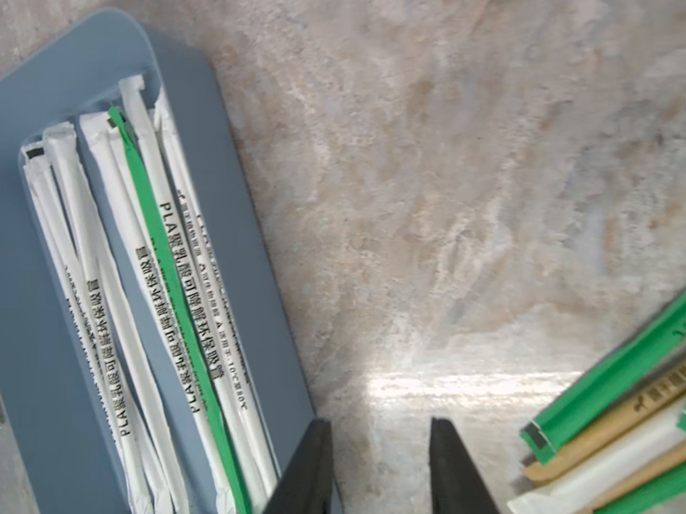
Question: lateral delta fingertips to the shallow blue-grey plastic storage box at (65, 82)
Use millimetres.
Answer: 173 mm to the left.

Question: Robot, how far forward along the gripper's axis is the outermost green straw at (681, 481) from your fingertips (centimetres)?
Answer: Roughly 3.3 cm.

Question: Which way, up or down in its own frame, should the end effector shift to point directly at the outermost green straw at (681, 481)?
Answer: Down.

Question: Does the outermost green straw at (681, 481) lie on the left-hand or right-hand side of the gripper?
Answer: Right.

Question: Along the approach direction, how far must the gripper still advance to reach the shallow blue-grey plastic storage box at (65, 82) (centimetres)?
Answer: Roughly 15.5 cm.

